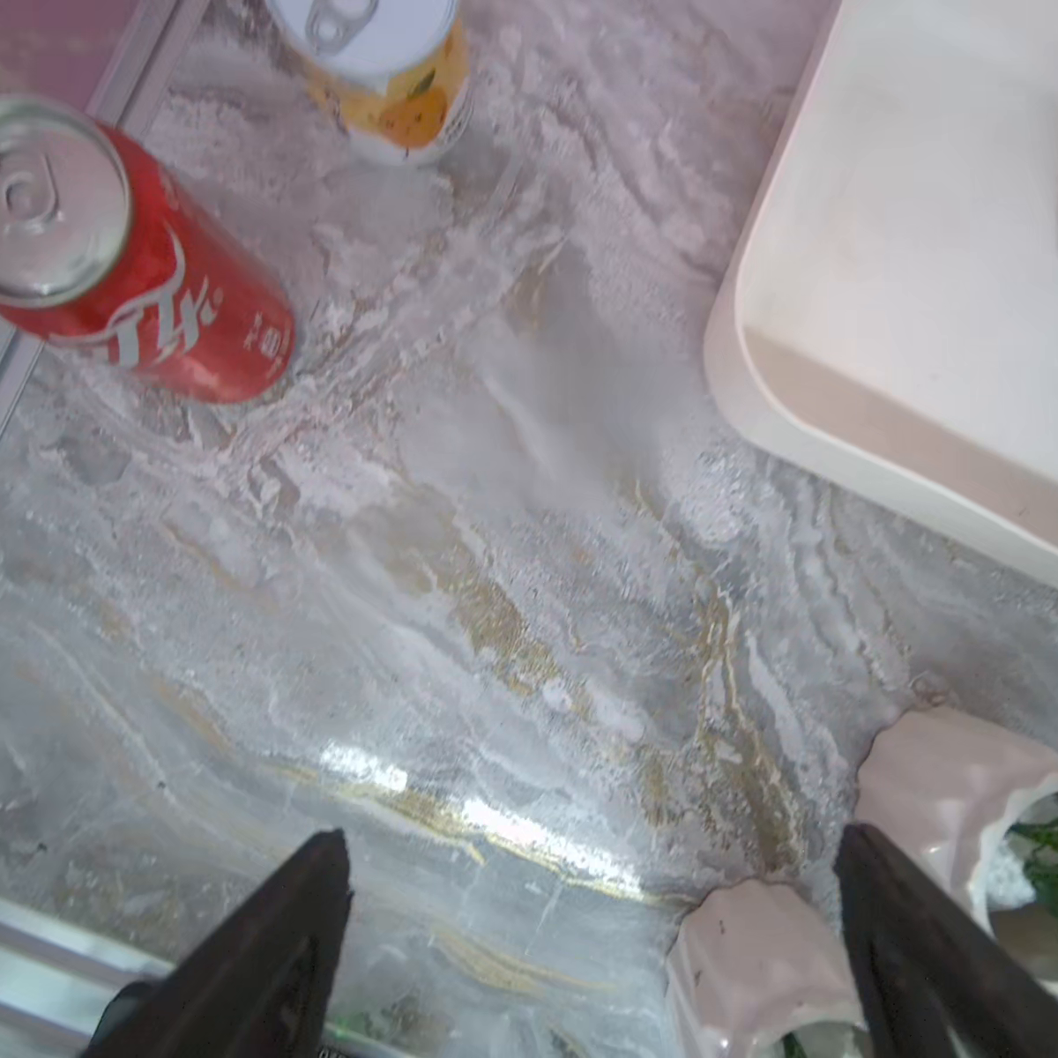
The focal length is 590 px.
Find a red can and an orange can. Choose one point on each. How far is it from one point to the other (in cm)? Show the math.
Red can: pixel (123, 264), depth ≈ 17.0 cm
Orange can: pixel (397, 82), depth ≈ 23.5 cm
Gap in the image plane ≈ 10.9 cm
Depth gap = 23.5 − 17.0 = 6.5 cm
Straight-line distance = √(gap in the image plane² + depth gap²) = √(10.9² + 6.5²) = 12.7 cm
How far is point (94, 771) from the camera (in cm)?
27.0
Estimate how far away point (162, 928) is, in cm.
27.3
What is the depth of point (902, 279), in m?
0.312
